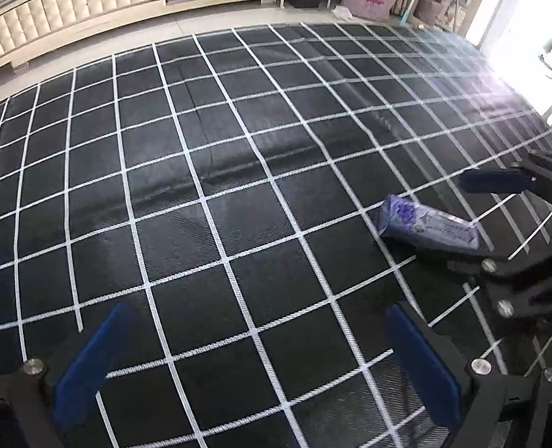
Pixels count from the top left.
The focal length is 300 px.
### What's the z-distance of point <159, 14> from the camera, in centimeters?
110.6cm

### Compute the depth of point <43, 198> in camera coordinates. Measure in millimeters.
184mm

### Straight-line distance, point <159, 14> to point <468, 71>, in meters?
1.368m

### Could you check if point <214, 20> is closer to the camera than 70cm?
no

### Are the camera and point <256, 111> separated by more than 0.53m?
no

